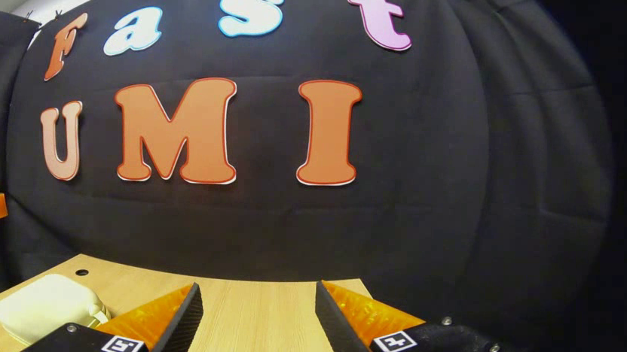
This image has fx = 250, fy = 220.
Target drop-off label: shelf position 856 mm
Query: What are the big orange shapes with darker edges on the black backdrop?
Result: They are cut-out capital letters spelling UMI.
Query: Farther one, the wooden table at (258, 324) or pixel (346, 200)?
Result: pixel (346, 200)
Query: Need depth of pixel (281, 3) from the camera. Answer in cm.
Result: 53.3 centimeters
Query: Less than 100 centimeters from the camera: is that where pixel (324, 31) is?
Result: yes
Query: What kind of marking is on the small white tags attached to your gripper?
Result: Black-and-white square marker patterns
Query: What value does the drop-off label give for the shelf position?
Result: The label gives a shelf position of 856 mm.
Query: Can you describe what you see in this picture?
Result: Your two gripper fingers with orange parts reach over a light wooden table with a pale, rounded object on the left, in front of a black cloth backdrop decorated with colorful letters.
